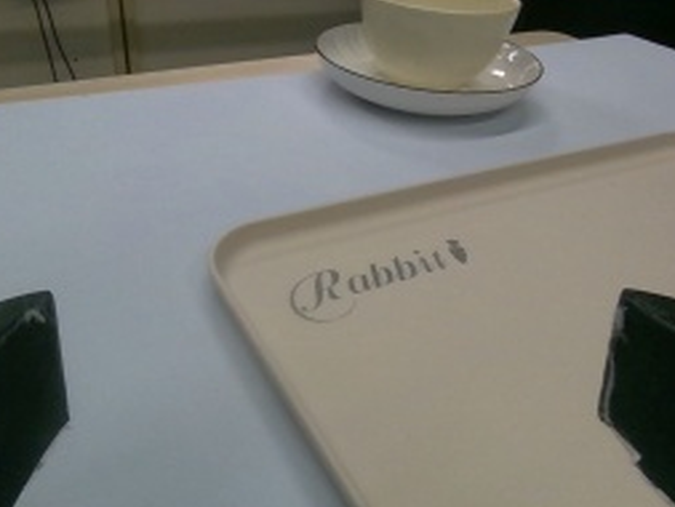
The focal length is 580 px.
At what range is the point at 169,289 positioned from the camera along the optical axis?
263 millimetres

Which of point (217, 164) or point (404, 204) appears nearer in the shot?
point (404, 204)

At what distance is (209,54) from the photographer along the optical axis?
1.613 metres

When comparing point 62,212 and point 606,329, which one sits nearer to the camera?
point 606,329

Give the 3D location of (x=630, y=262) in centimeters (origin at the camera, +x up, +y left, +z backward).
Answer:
(-0.5, -14.9, -31.4)

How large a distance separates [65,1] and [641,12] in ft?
3.989

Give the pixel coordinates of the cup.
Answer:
(438, 22)

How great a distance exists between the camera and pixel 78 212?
0.307m

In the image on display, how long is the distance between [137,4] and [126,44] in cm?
10.2

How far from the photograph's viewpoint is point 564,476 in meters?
0.204

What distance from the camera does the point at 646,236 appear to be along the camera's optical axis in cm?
33.8

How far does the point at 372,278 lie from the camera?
0.278 meters

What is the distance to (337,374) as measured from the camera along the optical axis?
0.745 feet

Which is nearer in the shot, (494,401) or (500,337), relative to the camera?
(494,401)

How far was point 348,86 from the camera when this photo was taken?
438 millimetres

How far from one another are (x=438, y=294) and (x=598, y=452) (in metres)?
0.092

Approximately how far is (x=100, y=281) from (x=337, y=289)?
0.365ft

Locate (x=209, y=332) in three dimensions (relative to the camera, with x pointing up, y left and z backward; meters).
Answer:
(-0.034, 0.055, -0.244)
